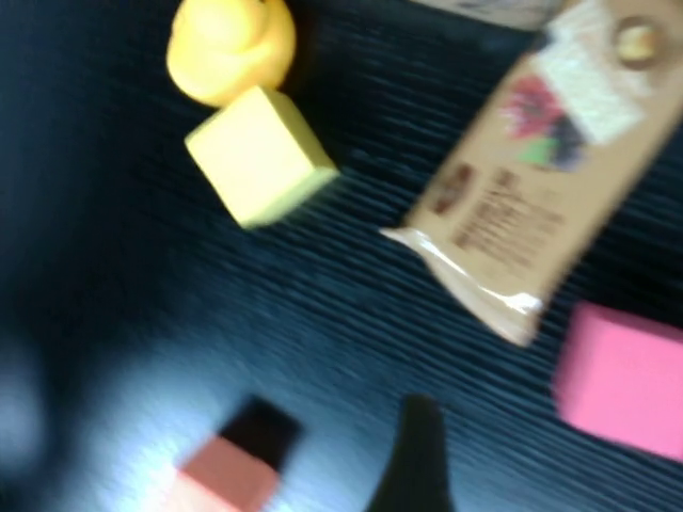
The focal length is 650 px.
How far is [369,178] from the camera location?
0.846ft

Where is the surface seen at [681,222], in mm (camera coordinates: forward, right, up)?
(232, 121, 17)

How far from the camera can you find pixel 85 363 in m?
0.300

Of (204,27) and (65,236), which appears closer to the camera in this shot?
(204,27)

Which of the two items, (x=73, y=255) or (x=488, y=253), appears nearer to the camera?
(x=488, y=253)

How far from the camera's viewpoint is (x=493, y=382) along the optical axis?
0.256 meters

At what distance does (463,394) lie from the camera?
10.22 inches

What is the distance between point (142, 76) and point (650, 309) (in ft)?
0.728

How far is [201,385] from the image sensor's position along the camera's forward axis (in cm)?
28.8

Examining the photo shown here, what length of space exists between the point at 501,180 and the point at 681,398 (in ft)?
0.303

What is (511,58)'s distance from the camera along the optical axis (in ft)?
0.784

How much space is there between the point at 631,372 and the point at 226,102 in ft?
0.570

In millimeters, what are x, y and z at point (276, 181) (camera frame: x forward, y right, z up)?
(230, -22, 31)

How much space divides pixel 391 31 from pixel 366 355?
12.8cm

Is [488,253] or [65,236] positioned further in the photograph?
[65,236]

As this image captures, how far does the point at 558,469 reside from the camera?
10.01 inches

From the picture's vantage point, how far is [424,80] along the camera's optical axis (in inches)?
9.75

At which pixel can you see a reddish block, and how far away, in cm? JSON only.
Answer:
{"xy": [229, 465], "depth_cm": 27.1}
